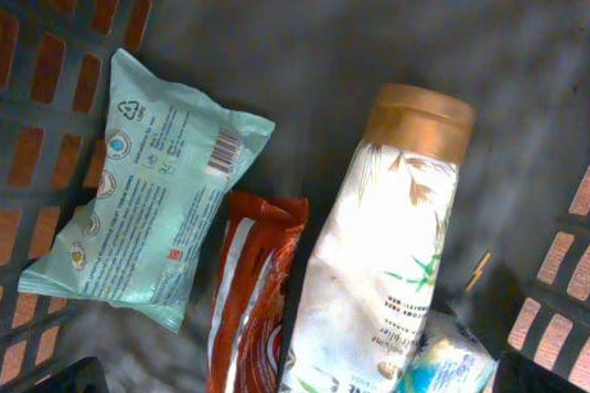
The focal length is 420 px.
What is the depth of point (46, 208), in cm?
18.9
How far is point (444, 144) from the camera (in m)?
0.181
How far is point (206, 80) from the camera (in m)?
0.226
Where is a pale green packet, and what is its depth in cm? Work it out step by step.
Position in the image: (183, 145)
Opposite edges: (95, 299), (194, 90)
Apparent span = sqrt((194 - 95)^2 + (299 - 90)^2) = 231 px
Real span: about 11.4 cm
Depth = focal length * real span / apparent span = 420 * 11.4 / 231 = 20.7 cm
